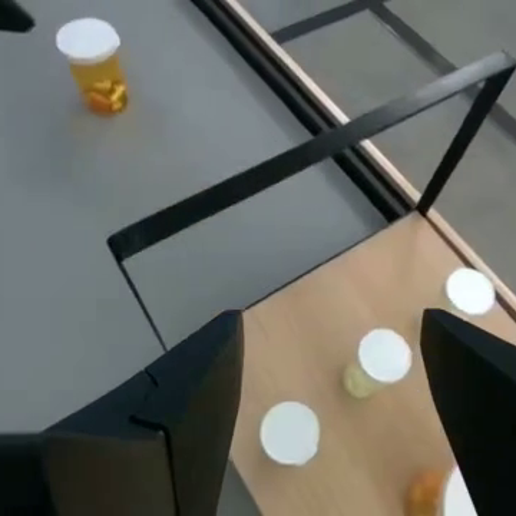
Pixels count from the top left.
Prompt: How far to the side of the end effector does the white cap at column 88, row 35 lie?
(A) right by 0.176 m (B) left by 0.176 m
Response: B

Prompt: Determine the axial distance between the fingertips and the white cap at column 88, row 35.
(A) 0.301 m (B) 0.511 m
Response: A

Prompt: vertical offset of the white cap at column 88, row 35 from the tool axis in the end effector's frame?
(A) down by 0.091 m (B) up by 0.091 m
Response: B

